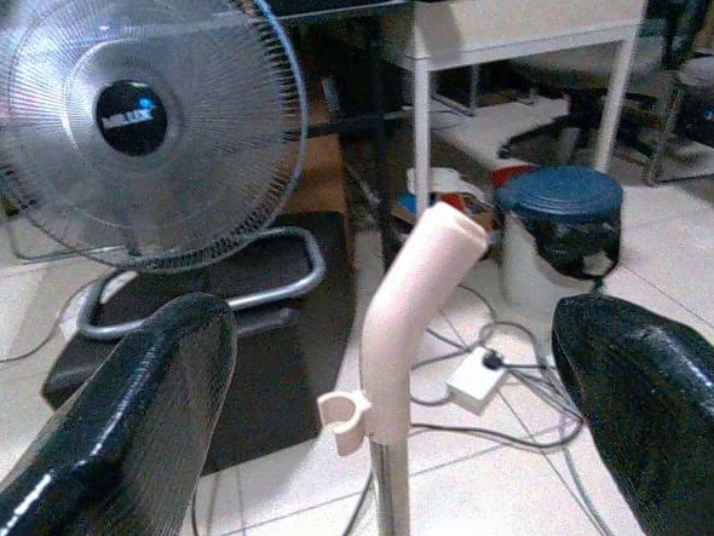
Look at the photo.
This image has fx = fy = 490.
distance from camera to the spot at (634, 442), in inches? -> 3.0 inches
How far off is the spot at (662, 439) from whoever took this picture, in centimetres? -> 6.9 centimetres
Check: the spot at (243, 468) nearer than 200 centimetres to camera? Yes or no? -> yes
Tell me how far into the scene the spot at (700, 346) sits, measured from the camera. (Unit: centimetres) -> 6.7 centimetres
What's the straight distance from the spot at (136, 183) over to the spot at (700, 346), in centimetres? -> 72.2 centimetres
